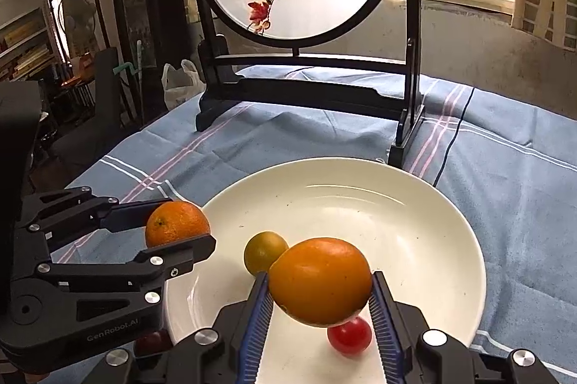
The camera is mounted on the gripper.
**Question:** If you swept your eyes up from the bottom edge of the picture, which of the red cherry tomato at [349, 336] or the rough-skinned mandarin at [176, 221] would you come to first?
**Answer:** the red cherry tomato

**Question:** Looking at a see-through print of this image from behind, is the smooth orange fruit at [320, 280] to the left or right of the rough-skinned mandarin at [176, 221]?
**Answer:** left

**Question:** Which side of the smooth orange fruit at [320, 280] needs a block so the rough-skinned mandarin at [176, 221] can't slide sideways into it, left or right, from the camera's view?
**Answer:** left

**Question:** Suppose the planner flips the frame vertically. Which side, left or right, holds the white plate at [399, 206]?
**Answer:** right

